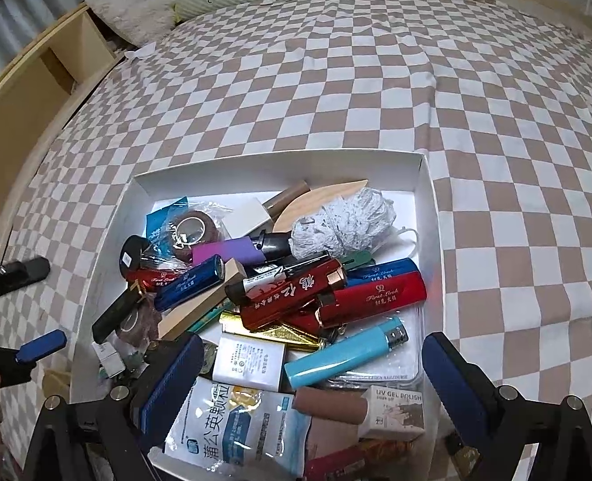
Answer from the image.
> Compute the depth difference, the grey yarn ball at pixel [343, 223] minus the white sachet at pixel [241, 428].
5.1 centimetres
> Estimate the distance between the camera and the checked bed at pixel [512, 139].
23.8 centimetres
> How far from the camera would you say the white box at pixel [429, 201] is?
18.8 centimetres
